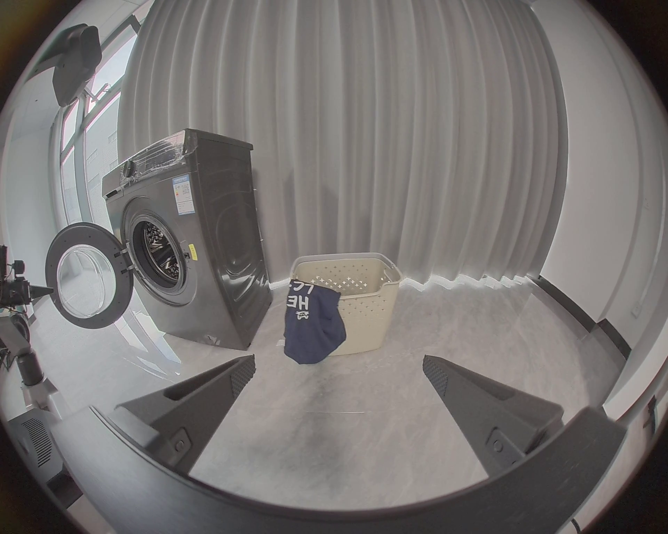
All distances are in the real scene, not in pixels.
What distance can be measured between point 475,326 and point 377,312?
65.5 centimetres

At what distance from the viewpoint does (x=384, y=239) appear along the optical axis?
102.8cm

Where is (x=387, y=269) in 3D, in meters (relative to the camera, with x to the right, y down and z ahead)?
(0.213, 0.011, 0.714)

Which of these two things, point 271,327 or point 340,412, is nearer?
point 340,412

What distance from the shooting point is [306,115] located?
0.748m

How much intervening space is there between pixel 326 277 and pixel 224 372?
723 millimetres

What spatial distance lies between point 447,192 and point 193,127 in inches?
57.94

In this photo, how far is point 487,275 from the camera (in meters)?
1.144

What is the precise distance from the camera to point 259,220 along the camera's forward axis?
3.157 feet

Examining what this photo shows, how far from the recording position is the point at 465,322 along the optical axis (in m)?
0.827

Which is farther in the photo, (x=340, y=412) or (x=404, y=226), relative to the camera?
(x=404, y=226)

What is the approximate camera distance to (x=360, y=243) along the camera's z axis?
1.056 meters

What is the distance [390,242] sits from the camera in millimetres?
1046

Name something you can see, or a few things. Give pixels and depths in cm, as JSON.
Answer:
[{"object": "basket", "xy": [355, 299], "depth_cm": 56.5}]

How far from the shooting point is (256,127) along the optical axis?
29.15 inches

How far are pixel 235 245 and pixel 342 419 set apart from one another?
2.348 ft

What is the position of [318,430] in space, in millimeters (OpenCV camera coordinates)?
(-50, 511, 440)

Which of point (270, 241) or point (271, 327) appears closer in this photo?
point (271, 327)
